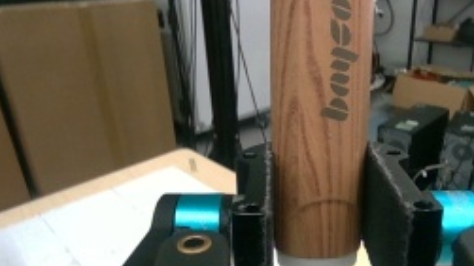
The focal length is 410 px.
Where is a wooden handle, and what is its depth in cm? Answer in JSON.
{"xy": [321, 34], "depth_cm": 8.7}
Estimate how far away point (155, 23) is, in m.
2.08
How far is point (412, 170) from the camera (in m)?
1.78
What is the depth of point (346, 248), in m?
0.10
